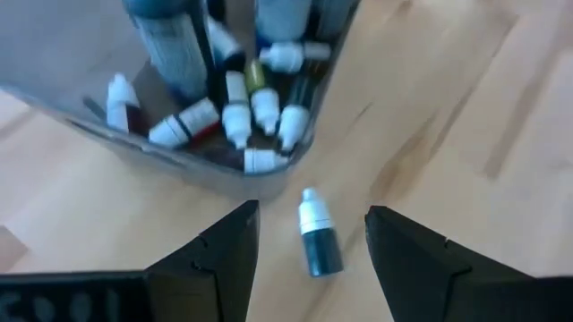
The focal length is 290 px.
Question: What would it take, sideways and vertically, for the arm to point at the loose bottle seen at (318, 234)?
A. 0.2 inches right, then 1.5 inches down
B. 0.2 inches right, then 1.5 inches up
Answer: A. 0.2 inches right, then 1.5 inches down

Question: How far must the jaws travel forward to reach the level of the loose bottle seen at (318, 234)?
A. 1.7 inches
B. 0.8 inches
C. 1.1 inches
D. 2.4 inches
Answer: A. 1.7 inches

